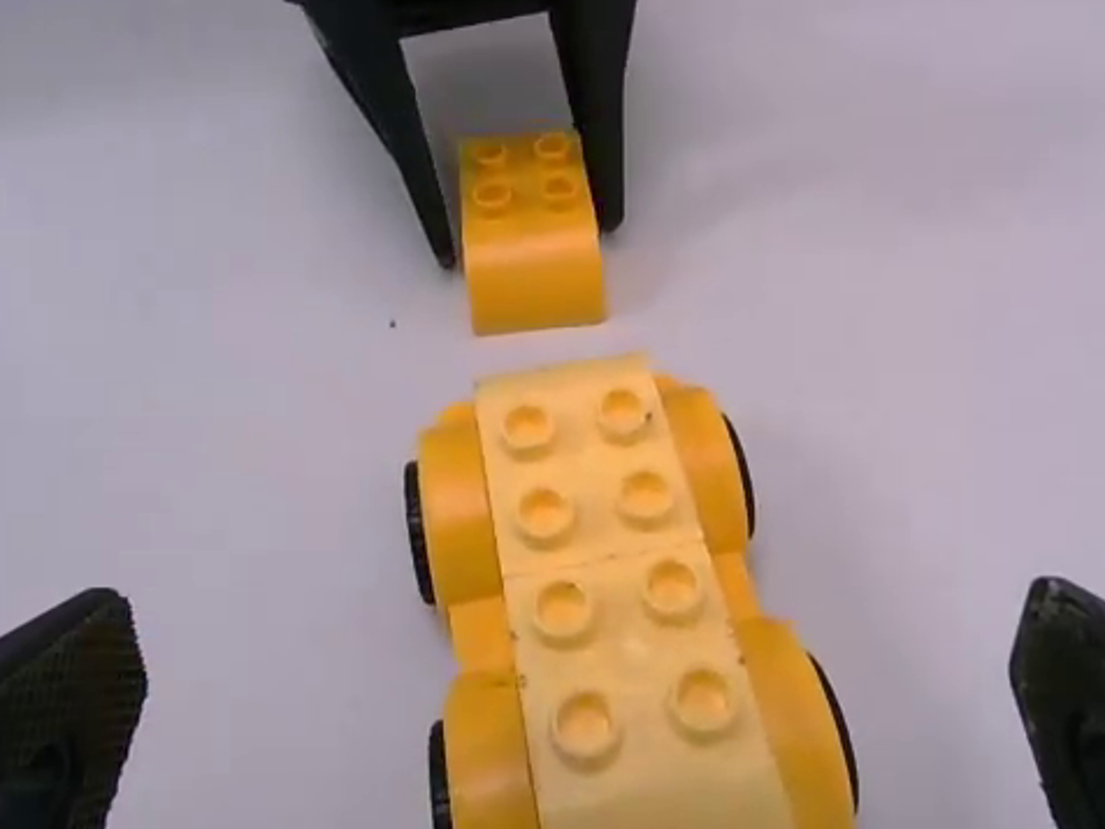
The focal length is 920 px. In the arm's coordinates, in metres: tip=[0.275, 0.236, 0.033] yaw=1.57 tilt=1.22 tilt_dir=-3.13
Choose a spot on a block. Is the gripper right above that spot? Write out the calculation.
Block: at (530, 233)
Spot straight below the gripper: (579, 743)
Offset right in the image: about -0.011 m
Offset up in the image: about 0.117 m
Image right, in the arm's axes = (cos(yaw), sin(yaw)) = (cos(1.57), sin(1.57)) = (0.001, 1.000)
Image up, in the arm's axes = (-sin(yaw), cos(yaw)) = (-1.000, 0.001)
Move = offset right * image right + offset up * image up = -0.011 * (0.001, 1.000) + 0.117 * (-1.000, 0.001) = (-0.117, -0.011) m
New position = tip + move = (0.275, 0.236) + (-0.117, -0.011) = (0.158, 0.225) m
Length of the move = sqrt((-0.117)^2 + (-0.011)^2) = 0.118 m
Lined up (within 0.02 m)? 0.118 >= 0.02, so no
